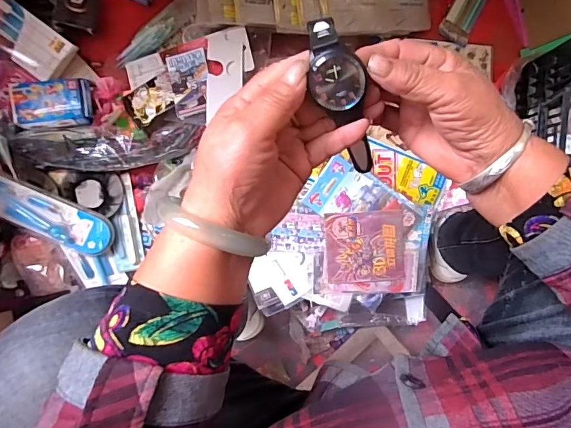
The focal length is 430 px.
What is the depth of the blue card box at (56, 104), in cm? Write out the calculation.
Opposite edges: (10, 106), (93, 102)
Actual size ≈ 12.6 cm
Size in pixels = √((93 - 10)² + (106 - 102)²) = 83 px
Distance = focal length · actual size / size in pixels = 430 · 12.6 / 83 = 65.3 cm
